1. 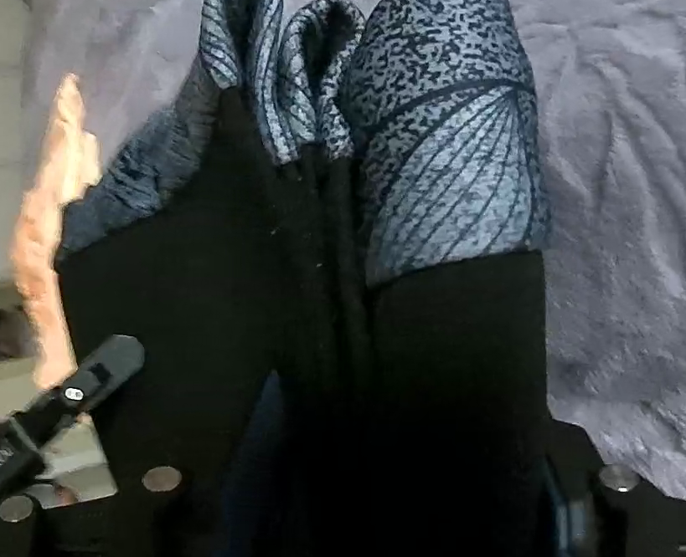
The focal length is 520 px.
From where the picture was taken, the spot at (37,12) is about 73 cm away.
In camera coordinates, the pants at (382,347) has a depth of 9 cm.
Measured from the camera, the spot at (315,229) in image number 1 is 9 cm away.
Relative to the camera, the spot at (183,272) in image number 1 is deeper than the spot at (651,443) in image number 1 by 8 cm.
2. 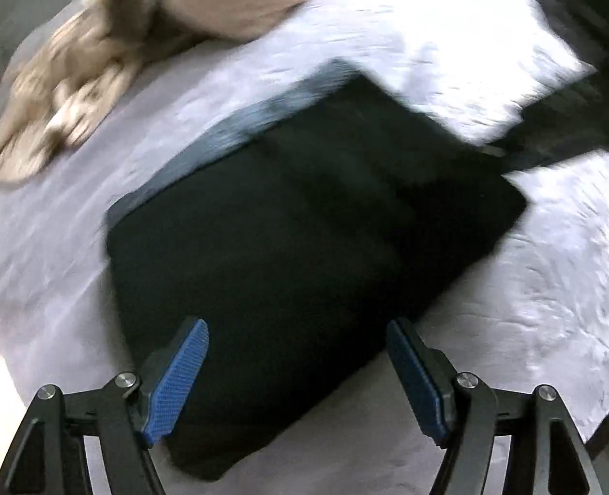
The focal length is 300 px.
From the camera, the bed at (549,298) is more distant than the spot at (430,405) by 10 cm.
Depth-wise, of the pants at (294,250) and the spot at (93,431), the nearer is the spot at (93,431).
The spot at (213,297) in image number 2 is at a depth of 19 cm.
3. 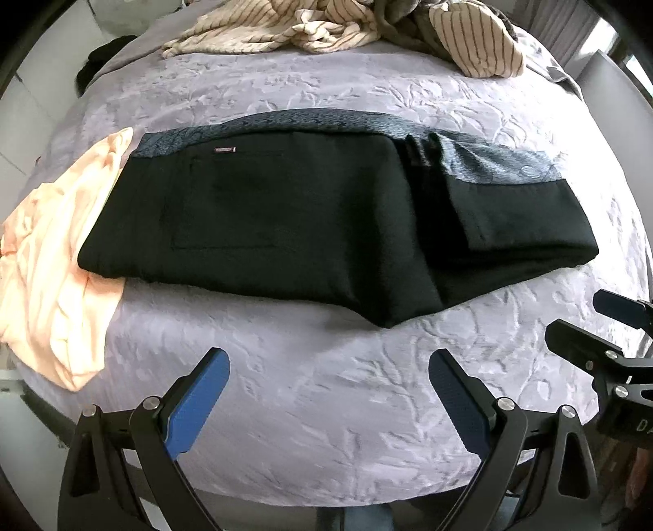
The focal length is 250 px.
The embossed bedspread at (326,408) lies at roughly 18 cm from the camera.
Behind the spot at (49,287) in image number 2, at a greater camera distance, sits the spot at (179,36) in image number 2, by 9 cm.
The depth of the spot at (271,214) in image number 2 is 20 cm.
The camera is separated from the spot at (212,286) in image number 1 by 17 cm.
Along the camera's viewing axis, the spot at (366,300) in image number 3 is 18 cm out.
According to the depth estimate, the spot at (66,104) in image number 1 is 46 cm from the camera.
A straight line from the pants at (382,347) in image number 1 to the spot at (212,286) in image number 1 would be 10 cm long.
